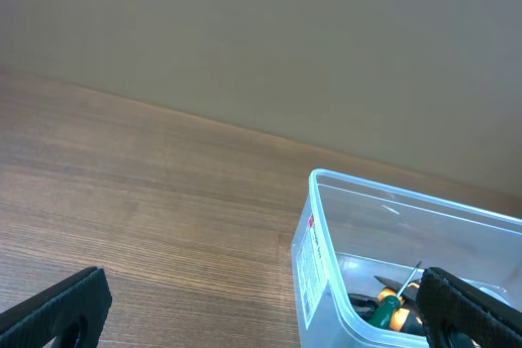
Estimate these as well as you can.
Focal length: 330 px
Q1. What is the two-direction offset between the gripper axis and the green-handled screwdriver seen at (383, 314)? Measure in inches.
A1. 4.2 inches to the right, 7.0 inches down

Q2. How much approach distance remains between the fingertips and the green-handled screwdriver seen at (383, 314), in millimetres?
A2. 137 millimetres

